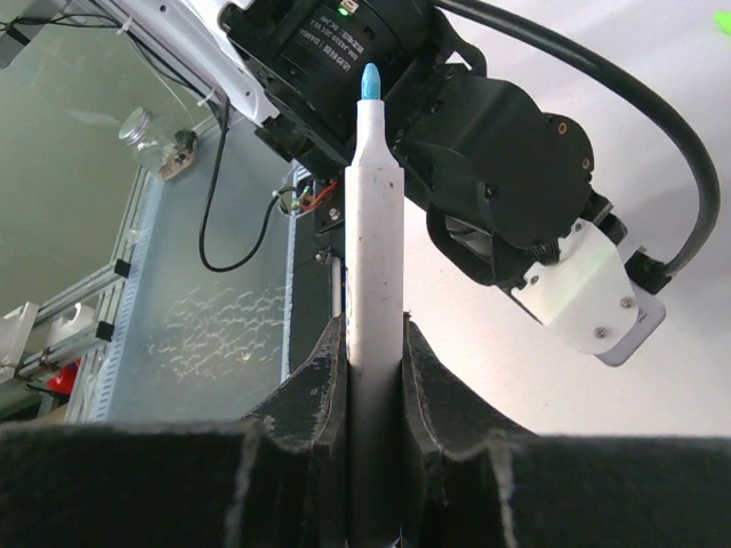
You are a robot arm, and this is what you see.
What is the direct line distance between pixel x=404, y=22 and pixel x=53, y=93? Give it in millimeters. No need to be exact.

Close to 1594mm.

What's the camera depth reading for pixel x=53, y=93? Give it in millimeters. No need to be exact.

Looks like 1447mm.

Please tell me the depth of pixel x=129, y=301 as seen from the camera. Give it in millimeters. No need to be exact.

It's 818mm away.

Which of pixel x=391, y=375 and pixel x=199, y=340 is the camera farther from?

Probably pixel x=199, y=340.

Pixel x=404, y=22: more than 500mm from the lens or not? (Y/N)

N

i need the depth for pixel x=498, y=399
Give it in millimeters. No need to be exact.

That's 387mm.

Depth to pixel x=560, y=272, please. Give it in millimeters. No need to be exact.

It's roughly 246mm from the lens.

